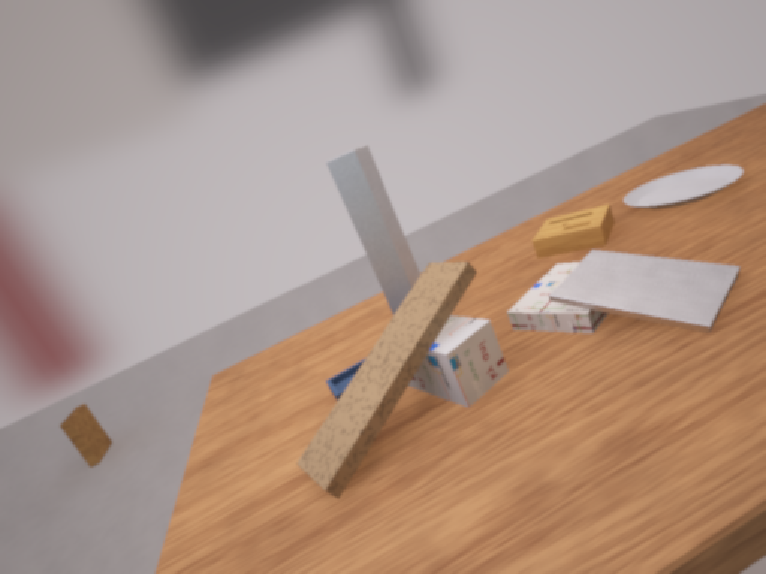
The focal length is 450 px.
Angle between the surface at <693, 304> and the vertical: 76°
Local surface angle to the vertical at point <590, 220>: 89°
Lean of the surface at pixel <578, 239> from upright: 1°
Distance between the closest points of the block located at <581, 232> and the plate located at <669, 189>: 27 mm
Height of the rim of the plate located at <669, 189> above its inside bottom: 10 mm
